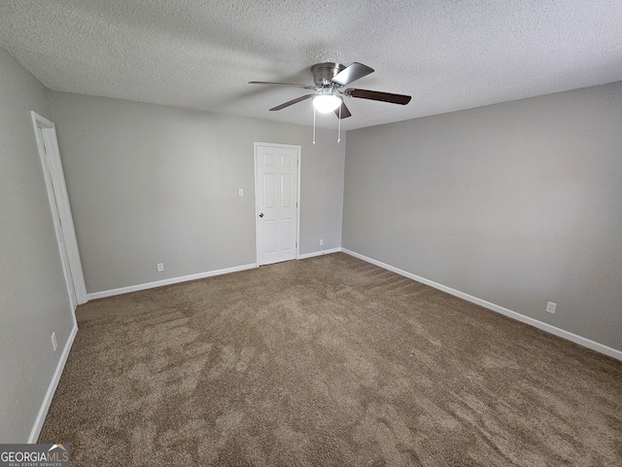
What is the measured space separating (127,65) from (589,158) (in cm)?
414

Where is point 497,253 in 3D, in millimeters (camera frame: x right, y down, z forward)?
(2251, 241, 3086)

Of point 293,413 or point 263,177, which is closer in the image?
point 293,413

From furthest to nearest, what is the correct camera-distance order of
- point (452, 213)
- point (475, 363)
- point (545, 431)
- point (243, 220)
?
point (243, 220) → point (452, 213) → point (475, 363) → point (545, 431)

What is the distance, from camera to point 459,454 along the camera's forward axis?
4.99 feet

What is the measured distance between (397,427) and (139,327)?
261 cm

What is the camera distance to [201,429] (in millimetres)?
1640

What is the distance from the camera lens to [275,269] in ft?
14.3

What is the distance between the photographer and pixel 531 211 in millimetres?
2775

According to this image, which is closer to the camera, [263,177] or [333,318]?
[333,318]

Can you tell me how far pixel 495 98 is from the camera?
2.72 metres

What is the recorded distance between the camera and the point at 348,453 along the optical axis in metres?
1.51

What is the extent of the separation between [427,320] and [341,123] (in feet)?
10.3

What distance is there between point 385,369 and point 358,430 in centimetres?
64

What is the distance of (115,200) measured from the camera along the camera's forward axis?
318 centimetres

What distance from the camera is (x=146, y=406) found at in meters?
1.80

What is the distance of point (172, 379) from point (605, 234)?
13.1 ft

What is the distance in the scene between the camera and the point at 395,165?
4125 millimetres

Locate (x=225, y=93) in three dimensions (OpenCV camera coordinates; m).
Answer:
(-0.91, -1.50, 2.74)

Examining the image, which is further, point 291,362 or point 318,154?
point 318,154

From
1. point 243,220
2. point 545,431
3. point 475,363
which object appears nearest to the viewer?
point 545,431

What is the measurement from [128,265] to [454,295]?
14.5 ft

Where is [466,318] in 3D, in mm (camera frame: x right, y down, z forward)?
(1816, 996, 2988)
